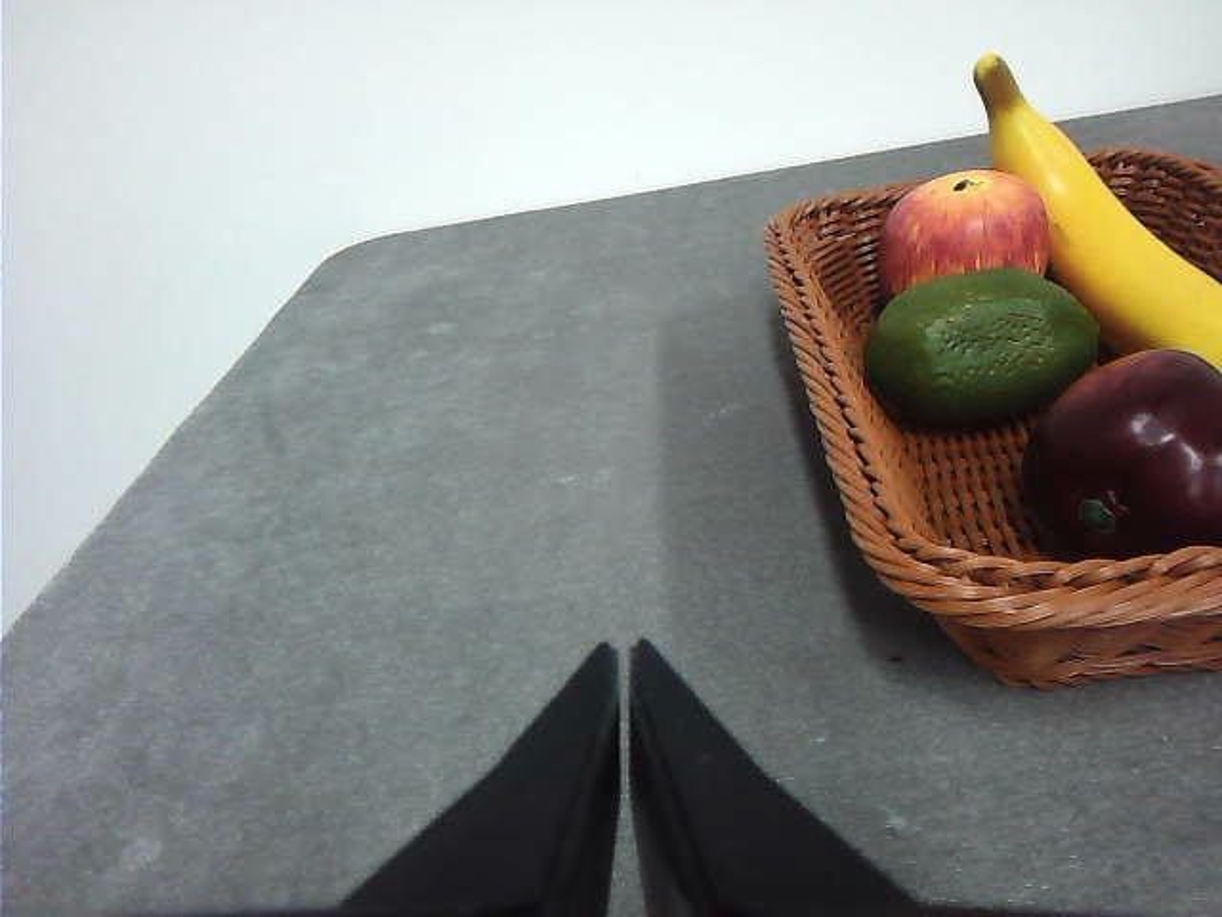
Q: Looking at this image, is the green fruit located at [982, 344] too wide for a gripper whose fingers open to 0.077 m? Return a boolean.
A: false
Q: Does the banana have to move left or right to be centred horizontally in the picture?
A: left
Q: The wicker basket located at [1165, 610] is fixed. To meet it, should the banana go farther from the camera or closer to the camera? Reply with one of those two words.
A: closer
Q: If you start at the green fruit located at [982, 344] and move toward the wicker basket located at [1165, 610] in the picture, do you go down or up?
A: down
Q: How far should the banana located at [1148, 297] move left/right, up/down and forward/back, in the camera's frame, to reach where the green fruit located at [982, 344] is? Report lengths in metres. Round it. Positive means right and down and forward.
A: -0.07, +0.02, -0.02
